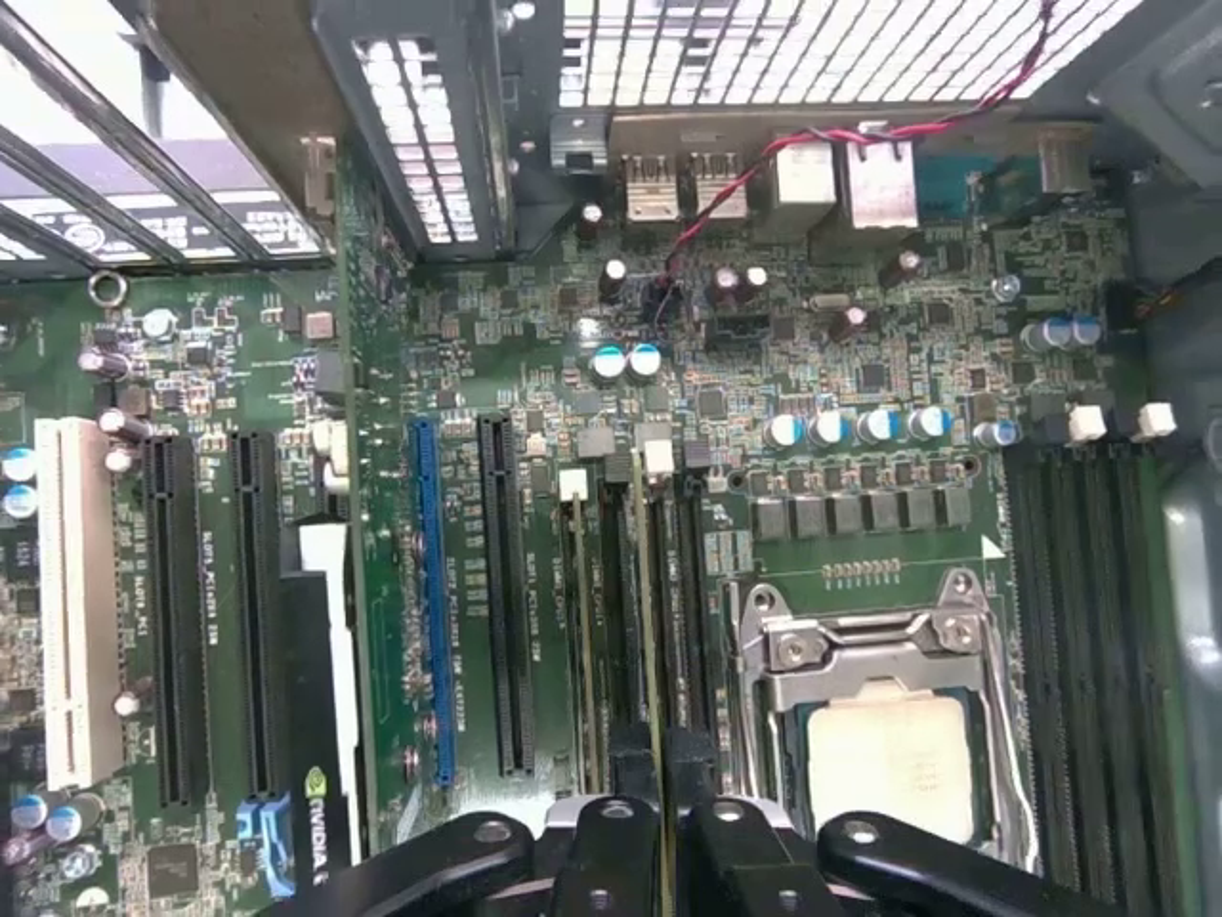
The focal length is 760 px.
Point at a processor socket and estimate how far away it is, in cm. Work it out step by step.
Position in the image: (886, 736)
Opposite edges: (735, 734), (1010, 718)
Apparent size = √((1010 - 735)² + (734 - 718)²) = 275 px
True size ≈ 7.5 cm
Depth = focal length × true size / apparent size = 760 × 7.5 / 275 = 20.7 cm
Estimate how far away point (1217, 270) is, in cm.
18.5
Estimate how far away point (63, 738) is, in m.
0.171
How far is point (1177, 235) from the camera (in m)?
0.201
